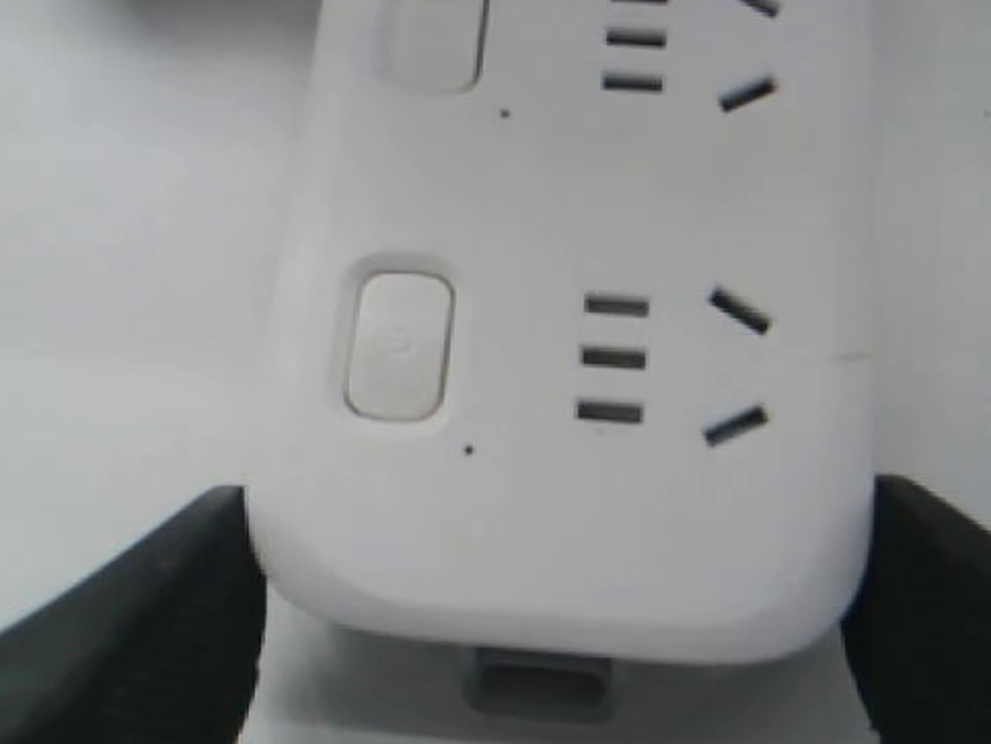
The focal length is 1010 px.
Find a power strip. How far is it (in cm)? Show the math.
Position in the image: (566, 414)
Endpoints: (280, 270), (866, 270)
Apparent size = 866 − 280 = 586 px
True size ≈ 6.4 cm
Depth = focal length × true size / apparent size = 1010 × 6.4 / 586 = 11.0 cm
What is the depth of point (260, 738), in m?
0.132
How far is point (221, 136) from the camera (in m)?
0.158
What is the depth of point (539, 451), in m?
0.103
